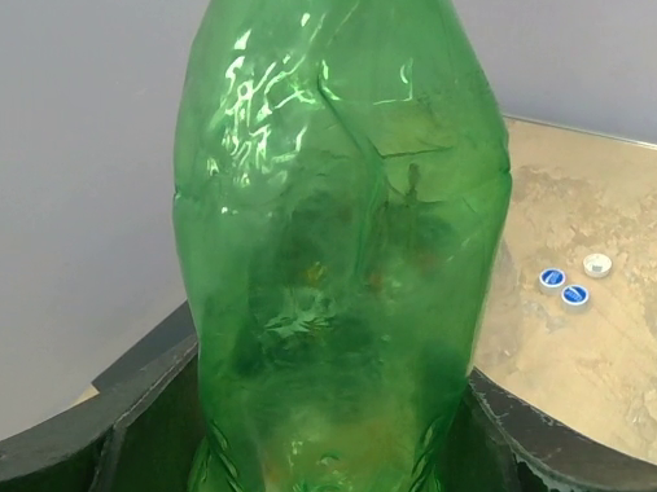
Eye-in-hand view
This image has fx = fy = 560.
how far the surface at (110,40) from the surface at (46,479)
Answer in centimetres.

65.0 cm

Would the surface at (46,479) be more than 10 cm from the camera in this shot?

no

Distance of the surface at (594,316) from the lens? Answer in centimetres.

61.3 cm

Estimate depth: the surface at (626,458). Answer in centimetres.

7.4 cm

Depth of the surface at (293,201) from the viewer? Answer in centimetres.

7.5 cm

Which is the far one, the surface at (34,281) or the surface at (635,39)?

the surface at (635,39)

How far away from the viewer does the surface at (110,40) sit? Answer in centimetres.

62.6 cm

